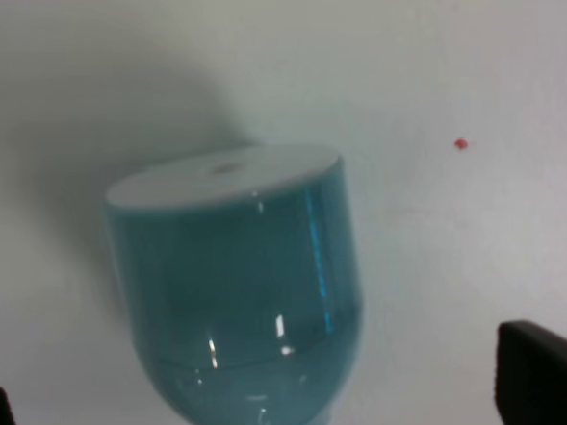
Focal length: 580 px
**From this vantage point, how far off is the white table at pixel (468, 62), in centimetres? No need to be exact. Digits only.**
19

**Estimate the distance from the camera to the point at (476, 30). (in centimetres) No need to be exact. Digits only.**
19

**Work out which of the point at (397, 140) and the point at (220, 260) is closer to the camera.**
point at (220, 260)

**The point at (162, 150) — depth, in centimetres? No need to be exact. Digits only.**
19

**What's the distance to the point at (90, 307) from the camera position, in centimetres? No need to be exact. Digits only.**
20

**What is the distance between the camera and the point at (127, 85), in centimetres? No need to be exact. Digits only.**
18

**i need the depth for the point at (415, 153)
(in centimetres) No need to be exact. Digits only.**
19

